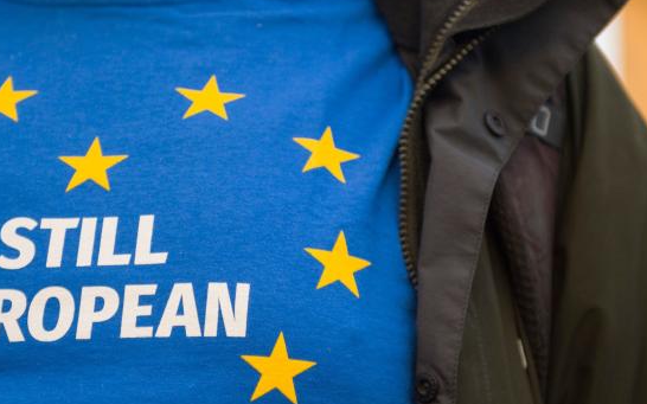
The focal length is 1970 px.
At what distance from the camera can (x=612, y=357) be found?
2033mm

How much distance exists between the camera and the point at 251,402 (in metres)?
1.88

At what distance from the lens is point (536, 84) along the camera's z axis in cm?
206

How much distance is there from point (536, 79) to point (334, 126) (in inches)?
8.6

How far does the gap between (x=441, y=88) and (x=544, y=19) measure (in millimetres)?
144

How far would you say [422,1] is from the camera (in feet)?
6.97

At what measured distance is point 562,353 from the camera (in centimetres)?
203

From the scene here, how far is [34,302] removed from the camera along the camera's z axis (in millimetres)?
1922

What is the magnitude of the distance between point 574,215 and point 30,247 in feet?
1.85

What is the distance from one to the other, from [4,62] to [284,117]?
33cm

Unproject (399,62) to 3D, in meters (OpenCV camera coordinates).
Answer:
(0.08, -0.15, 2.15)

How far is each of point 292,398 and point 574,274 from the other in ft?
1.12

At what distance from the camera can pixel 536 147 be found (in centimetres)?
207

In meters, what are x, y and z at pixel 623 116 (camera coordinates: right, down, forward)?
(0.33, -0.09, 2.15)

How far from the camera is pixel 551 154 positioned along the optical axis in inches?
82.0

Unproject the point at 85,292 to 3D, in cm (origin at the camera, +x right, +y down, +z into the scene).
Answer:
(-23, 9, 192)

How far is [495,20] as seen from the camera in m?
2.06

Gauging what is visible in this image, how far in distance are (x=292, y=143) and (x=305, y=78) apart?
0.09 metres
